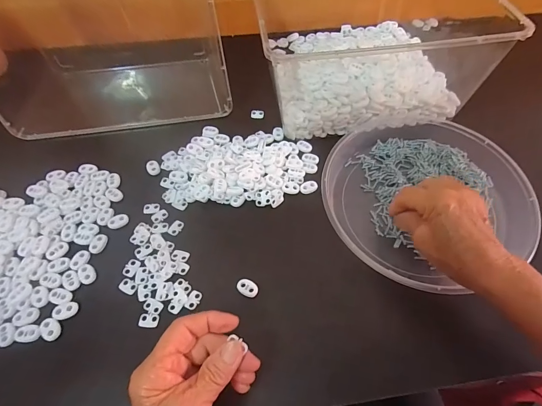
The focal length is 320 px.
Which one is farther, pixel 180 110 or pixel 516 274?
pixel 180 110

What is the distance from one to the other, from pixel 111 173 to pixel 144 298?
0.589ft

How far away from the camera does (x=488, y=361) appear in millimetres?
307

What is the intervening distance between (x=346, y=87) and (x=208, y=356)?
1.145ft

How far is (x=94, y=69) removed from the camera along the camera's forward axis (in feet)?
1.89

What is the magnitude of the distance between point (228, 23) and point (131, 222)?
1.365ft

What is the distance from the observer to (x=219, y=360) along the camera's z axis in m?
0.25

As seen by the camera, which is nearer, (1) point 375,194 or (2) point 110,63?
(1) point 375,194

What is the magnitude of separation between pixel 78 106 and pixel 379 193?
1.675 feet

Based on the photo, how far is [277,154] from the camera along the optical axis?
42.1cm

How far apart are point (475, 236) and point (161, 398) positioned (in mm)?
265

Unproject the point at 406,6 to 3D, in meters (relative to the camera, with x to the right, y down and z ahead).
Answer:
(0.257, -0.370, 0.588)

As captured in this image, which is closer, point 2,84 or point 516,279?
point 516,279

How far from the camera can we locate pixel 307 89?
432mm

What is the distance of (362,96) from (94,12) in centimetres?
47.4

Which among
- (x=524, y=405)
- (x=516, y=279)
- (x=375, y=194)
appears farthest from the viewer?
(x=524, y=405)

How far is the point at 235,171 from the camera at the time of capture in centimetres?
40.2

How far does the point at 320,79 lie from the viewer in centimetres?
43.7

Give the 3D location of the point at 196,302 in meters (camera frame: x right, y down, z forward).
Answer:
(-0.075, 0.103, 0.338)

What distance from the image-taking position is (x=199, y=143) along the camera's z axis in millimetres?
442

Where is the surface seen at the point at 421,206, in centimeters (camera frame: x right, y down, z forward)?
(13.7, 0.3, 28.1)

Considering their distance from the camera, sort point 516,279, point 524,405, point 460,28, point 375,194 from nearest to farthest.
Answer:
point 516,279 → point 375,194 → point 524,405 → point 460,28

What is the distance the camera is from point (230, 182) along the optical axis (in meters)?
0.40
